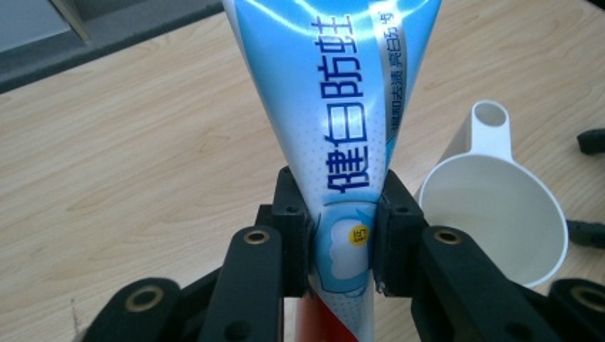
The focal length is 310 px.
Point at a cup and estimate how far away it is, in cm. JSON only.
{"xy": [484, 197], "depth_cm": 20.1}
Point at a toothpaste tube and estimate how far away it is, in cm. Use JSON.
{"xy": [333, 53], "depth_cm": 7.8}
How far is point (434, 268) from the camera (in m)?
0.064
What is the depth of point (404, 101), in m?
0.083
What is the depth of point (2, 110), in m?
0.332
